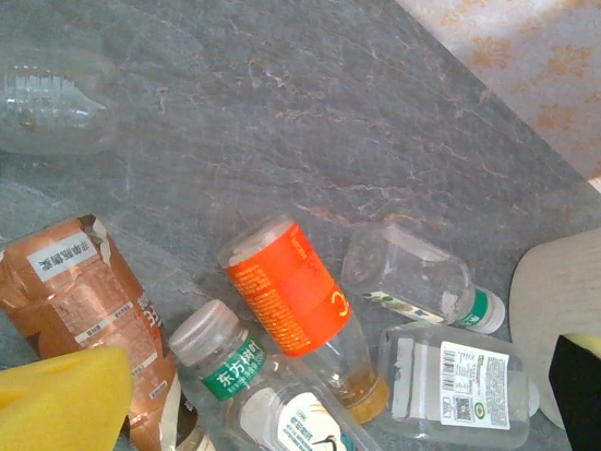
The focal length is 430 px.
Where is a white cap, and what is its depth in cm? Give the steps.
Location: (206, 329)
Endpoints: (177, 354), (229, 310)
Span in pixels = √((229 - 177)² + (354 - 310)²) = 68 px
Actual span ≈ 3.8 cm
Distance from the camera = focal length · actual span / span in pixels = 430 · 3.8 / 68 = 24.0 cm
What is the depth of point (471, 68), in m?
0.575
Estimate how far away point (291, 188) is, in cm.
36.6
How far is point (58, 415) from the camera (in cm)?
7.3
